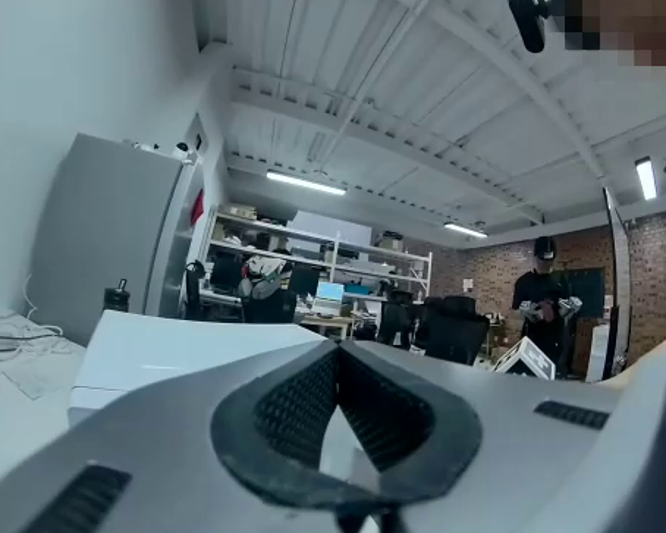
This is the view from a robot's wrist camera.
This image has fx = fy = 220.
The microwave at x=179, y=350: less than 0.46 ft from camera? Write 1 for yes and 0 for no.
Answer:
0
Figure out whether the spot at pixel x=302, y=270 or the spot at pixel x=210, y=146 is nearer the camera.
Answer:
spot at pixel x=210, y=146
Is distance camera to the spot at pixel x=223, y=282 smaller than 20 ft? Write 1 for yes and 0 for no.
Answer:
1
How far away from the viewer does the spot at pixel x=333, y=163 sit? Measure in feet. Leave out the unit.
Answer:
10.5
